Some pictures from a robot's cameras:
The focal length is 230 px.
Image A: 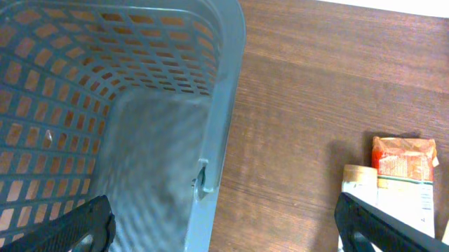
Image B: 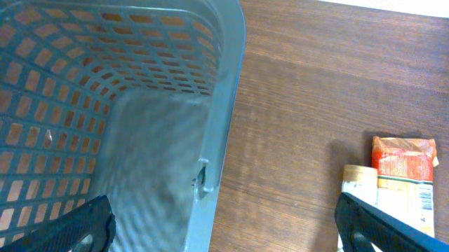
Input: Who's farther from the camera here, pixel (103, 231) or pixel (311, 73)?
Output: pixel (311, 73)
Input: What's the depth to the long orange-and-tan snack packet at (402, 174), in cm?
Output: 35.5
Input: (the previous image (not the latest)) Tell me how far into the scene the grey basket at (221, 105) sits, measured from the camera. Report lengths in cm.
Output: 14.9
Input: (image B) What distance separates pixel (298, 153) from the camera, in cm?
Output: 41.7
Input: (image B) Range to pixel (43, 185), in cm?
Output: 31.8
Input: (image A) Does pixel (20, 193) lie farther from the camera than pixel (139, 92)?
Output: no
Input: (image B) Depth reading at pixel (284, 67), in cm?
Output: 45.3
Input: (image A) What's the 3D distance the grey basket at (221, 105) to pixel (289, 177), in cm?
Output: 30.5
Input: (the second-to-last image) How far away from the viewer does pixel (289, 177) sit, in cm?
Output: 41.0
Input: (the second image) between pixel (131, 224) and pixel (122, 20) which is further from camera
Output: pixel (131, 224)
